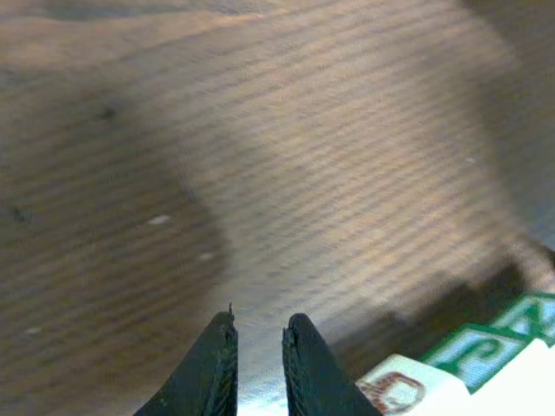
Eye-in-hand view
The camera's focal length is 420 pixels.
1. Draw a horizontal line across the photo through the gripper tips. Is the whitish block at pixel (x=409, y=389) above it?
no
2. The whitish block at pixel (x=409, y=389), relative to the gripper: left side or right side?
right
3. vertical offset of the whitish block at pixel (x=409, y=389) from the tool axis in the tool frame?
down 2.5 centimetres
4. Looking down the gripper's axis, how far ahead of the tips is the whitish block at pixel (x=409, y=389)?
0.5 centimetres
